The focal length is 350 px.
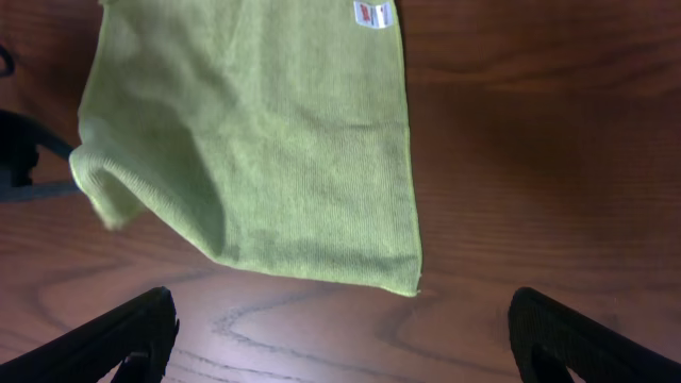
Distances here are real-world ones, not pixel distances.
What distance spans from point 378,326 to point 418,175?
0.430 feet

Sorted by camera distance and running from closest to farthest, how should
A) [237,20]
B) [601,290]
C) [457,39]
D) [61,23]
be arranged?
1. [601,290]
2. [457,39]
3. [237,20]
4. [61,23]

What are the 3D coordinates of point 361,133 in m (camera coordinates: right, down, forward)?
(0.021, -0.050, 0.306)

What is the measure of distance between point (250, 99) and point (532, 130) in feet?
0.822

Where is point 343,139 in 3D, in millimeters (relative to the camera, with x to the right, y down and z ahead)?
(5, -45, 308)

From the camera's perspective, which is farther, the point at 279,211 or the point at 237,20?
the point at 237,20

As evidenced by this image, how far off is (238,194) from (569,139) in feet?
0.945

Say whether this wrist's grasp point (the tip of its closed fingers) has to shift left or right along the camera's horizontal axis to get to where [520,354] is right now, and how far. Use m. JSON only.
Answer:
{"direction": "right", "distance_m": 0.047}

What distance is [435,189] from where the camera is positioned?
11.57 inches

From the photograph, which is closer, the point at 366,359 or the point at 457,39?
the point at 366,359

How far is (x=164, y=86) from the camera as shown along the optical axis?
0.336 metres

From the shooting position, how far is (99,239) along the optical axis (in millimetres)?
324

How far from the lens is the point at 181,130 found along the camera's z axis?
1.072 feet

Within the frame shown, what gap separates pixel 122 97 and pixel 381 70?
254 mm

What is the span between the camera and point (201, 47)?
1.103ft

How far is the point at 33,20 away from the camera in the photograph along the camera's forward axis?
14.38 inches

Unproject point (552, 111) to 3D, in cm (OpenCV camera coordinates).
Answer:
(18.3, -6.7, 29.1)

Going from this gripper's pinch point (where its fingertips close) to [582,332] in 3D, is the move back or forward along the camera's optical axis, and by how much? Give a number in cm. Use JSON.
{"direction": "back", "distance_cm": 2.6}

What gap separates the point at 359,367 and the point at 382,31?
0.294 meters

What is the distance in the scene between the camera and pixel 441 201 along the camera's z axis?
0.292 meters

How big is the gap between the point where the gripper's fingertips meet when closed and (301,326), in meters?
0.215

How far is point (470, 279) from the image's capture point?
281 mm

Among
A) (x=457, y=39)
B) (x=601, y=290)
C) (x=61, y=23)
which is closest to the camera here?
(x=601, y=290)

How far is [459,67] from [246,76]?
7.67 inches

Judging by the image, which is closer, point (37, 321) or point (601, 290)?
point (601, 290)

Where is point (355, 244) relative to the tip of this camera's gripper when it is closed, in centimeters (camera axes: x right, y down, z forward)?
(1.6, 1.1, 20.0)

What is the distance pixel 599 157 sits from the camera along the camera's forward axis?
0.924 feet
